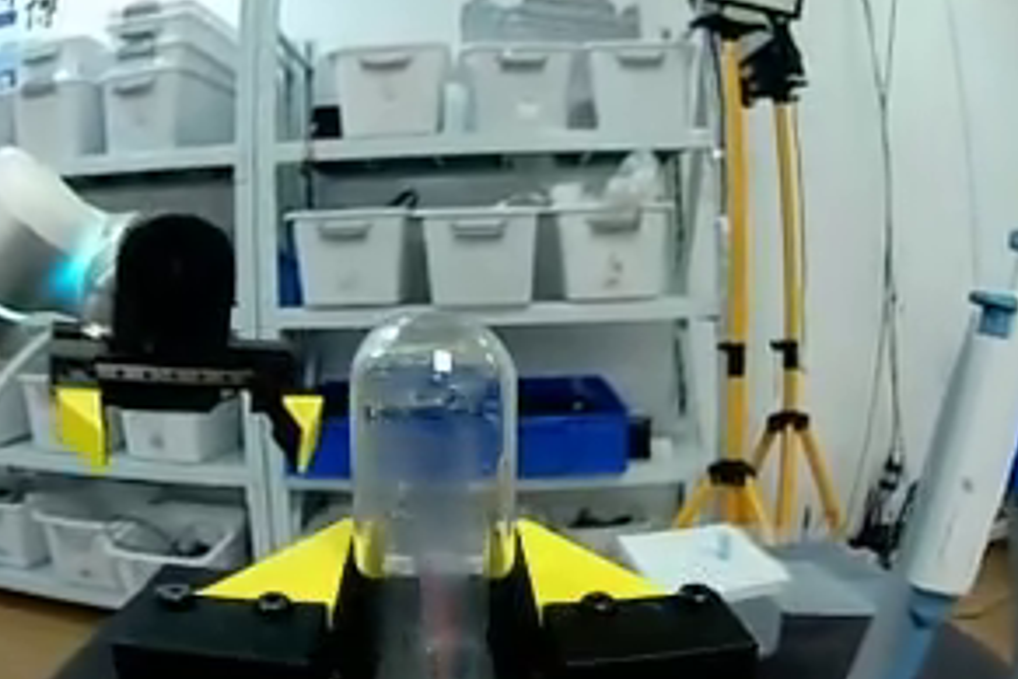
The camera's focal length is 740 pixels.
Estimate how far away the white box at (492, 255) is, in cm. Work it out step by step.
Real span ~ 24.5 cm
Endpoints: (428, 255), (533, 255)
Span in the image = 533 - 428 = 105 px
Depth = focal length * real span / span in the image = 740 * 24.5 / 105 = 172.7 cm
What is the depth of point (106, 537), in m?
1.788
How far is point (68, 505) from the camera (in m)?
1.981
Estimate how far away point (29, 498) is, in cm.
199.9
